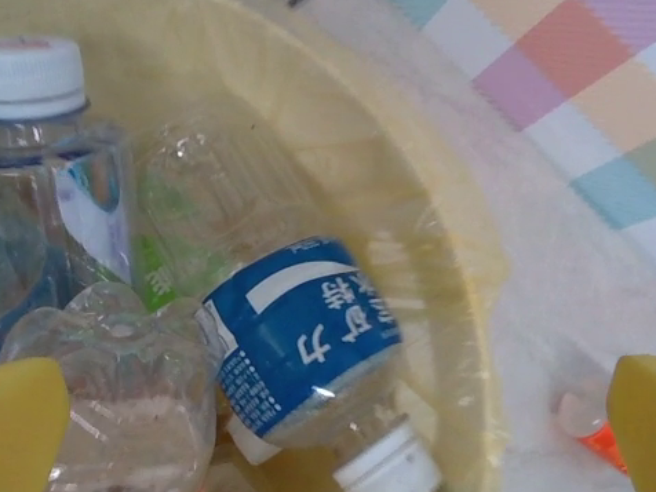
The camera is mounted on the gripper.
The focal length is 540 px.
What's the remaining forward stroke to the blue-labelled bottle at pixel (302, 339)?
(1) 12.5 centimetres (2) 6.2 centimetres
(2)
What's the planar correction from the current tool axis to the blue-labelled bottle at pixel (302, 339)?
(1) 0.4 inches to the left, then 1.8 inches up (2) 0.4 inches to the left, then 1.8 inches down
(2)
